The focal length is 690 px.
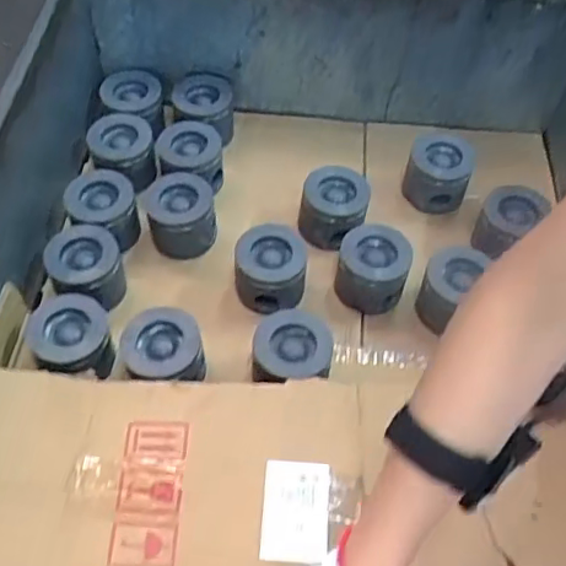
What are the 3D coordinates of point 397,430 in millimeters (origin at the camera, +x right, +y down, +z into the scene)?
(73, 94, 441)

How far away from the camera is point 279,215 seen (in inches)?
44.88

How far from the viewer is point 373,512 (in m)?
0.456

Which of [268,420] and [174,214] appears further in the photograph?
[174,214]

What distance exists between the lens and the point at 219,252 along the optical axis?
3.399ft

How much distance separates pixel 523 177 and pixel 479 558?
2.416 ft

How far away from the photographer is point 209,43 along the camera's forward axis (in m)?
1.004

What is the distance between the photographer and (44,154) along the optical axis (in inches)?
38.93

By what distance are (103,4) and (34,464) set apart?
2.051 feet

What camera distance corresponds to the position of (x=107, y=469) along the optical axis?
678 millimetres

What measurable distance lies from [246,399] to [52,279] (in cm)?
29.3

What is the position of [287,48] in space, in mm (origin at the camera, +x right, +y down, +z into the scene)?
(7, -357, 1041)

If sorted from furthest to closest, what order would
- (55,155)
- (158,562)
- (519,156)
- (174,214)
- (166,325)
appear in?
(519,156) > (55,155) > (174,214) > (166,325) > (158,562)

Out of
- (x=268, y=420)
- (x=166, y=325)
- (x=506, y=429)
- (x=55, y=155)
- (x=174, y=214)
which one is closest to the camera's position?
(x=506, y=429)

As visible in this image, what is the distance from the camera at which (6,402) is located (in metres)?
0.702

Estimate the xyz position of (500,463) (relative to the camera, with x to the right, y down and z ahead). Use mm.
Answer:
(140, 116, 449)

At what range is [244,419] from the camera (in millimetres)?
710

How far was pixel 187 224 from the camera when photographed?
2.966 ft

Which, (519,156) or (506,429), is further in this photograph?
(519,156)

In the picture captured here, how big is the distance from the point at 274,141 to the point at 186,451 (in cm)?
58.6

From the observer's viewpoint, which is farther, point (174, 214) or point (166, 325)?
point (174, 214)

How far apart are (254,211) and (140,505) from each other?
0.582 m

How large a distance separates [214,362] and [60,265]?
223mm
